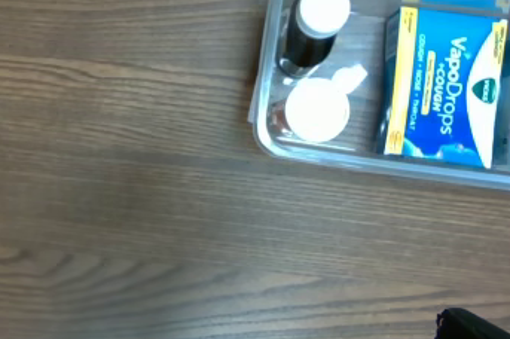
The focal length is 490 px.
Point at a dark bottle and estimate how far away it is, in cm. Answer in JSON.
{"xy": [320, 12], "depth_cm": 28.3}
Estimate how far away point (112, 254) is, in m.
0.406
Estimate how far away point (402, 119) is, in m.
0.358
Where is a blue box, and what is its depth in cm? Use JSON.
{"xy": [442, 43], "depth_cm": 36.0}
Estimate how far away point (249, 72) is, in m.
0.400
